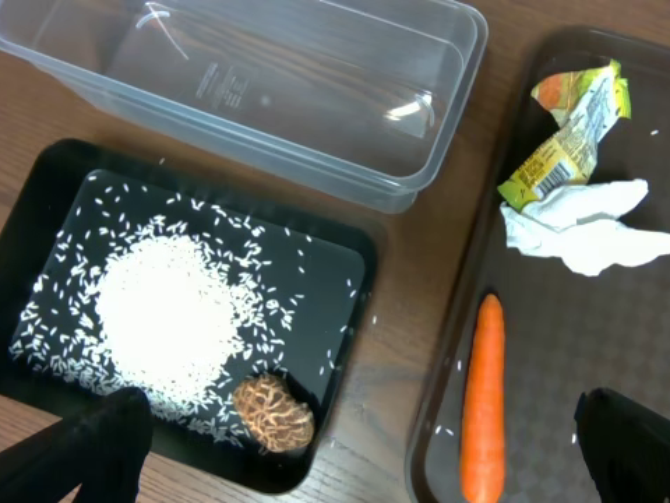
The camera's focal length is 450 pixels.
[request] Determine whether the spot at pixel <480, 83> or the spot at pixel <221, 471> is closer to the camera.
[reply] In the comparison between the spot at pixel <480, 83> and the spot at pixel <221, 471>, the closer to the camera is the spot at pixel <221, 471>.
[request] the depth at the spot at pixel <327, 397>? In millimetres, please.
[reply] The distance from the camera to the spot at pixel <327, 397> is 333 mm.
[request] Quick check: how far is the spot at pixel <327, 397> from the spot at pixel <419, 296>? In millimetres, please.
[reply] The segment joining the spot at pixel <327, 397> and the spot at pixel <419, 296> has a length of 101 mm.
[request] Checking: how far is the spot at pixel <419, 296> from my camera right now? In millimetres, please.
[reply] Along the camera's viewing axis, the spot at pixel <419, 296> is 346 mm out.
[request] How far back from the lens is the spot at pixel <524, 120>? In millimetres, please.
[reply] The depth of the spot at pixel <524, 120> is 359 mm.
